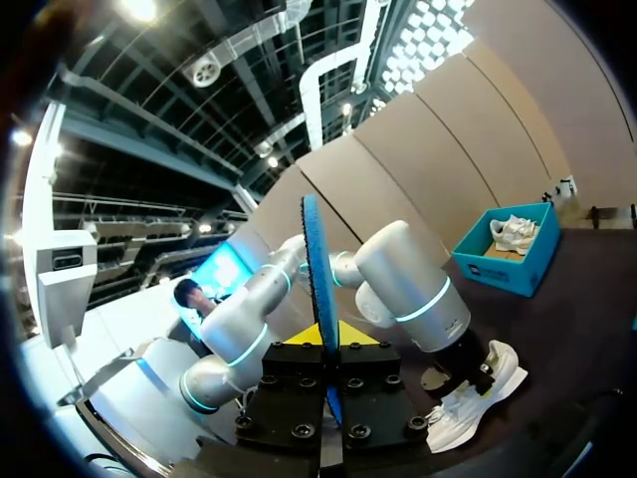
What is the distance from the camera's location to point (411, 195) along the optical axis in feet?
6.314

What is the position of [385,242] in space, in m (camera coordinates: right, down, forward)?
(0.068, -0.003, 0.262)

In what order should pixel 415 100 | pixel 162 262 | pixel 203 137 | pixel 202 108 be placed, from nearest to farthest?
1. pixel 415 100
2. pixel 202 108
3. pixel 203 137
4. pixel 162 262

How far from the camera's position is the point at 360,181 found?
1.789m

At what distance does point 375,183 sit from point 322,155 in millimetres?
541

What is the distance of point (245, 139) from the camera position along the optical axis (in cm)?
524.3

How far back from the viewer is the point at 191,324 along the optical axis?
172.0 cm

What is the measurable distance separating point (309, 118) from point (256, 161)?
7.590 ft

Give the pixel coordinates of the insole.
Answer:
(318,279)

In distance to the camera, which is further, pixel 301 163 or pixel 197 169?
pixel 197 169

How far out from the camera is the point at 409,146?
1766mm

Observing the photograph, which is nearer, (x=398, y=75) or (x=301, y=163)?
(x=301, y=163)

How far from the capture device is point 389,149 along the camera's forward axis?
183.1 centimetres

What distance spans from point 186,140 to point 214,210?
9.684 feet

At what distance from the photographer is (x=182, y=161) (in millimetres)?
3854

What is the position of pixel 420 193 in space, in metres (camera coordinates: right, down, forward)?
(0.866, -0.505, 1.890)

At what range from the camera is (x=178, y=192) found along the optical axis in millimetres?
4790

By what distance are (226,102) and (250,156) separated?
8.412ft
